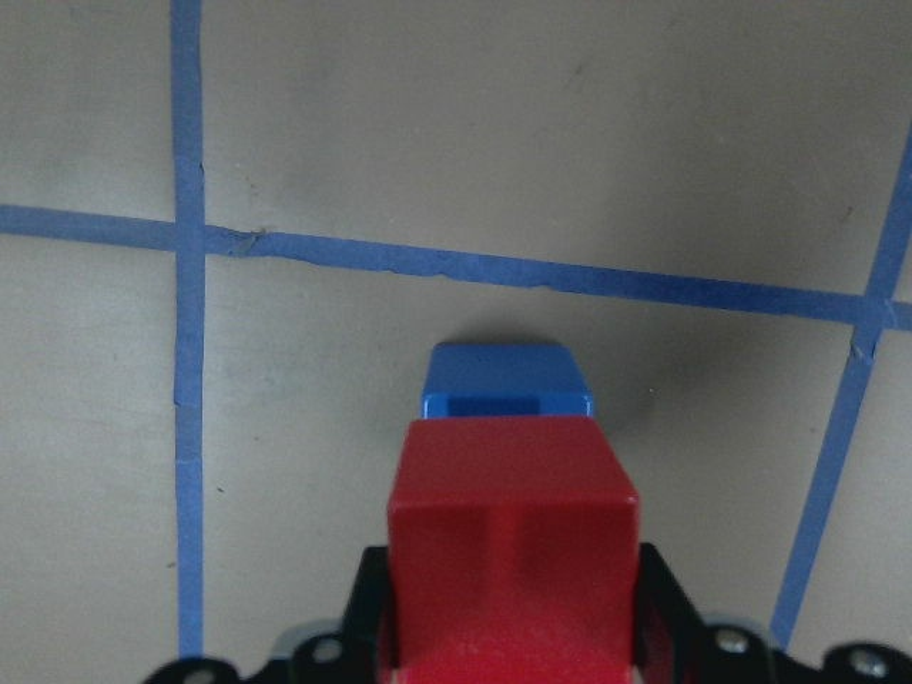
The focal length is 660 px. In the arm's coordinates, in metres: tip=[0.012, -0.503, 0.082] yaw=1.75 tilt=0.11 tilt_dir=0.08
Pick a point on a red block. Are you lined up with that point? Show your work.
Red block: pixel (515, 512)
Going straight down, the gripper lands at: (508, 582)
Error right in the image ≈ 0.000 m
Error up in the image ≈ 0.029 m
Image right, in the arm's axes = (cos(yaw), sin(yaw)) = (cos(1.75), sin(1.75)) = (-0.178, 0.984)
Image up, in the arm's axes = (-sin(yaw), cos(yaw)) = (-0.984, -0.178)
Move = error right × image right + error up × image up = 0.000 × (-0.178, 0.984) + 0.029 × (-0.984, -0.178) = (-0.029, -0.005) m
Goal = tip + move = (0.012, -0.503) + (-0.029, -0.005) = (-0.017, -0.508) m
Length of the move = √((-0.029)² + (-0.005)²) = 0.029 m
Lined up (within 0.02 m)? 0.029 ≥ 0.02, so no
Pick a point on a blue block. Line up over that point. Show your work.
Blue block: pixel (473, 378)
Going straight down, the gripper lands at: (508, 582)
Error right in the image ≈ -0.008 m
Error up in the image ≈ 0.039 m
Image right, in the arm's axes = (cos(yaw), sin(yaw)) = (cos(1.75), sin(1.75)) = (-0.178, 0.984)
Image up, in the arm's axes = (-sin(yaw), cos(yaw)) = (-0.984, -0.178)
Move = error right × image right + error up × image up = -0.008 × (-0.178, 0.984) + 0.039 × (-0.984, -0.178) = (-0.037, -0.015) m
Goal = tip + move = (0.012, -0.503) + (-0.037, -0.015) = (-0.025, -0.518) m
Length of the move = √((-0.037)² + (-0.015)²) = 0.040 m
Already lined up (within 0.02 m)? 0.040 ≥ 0.02, so no
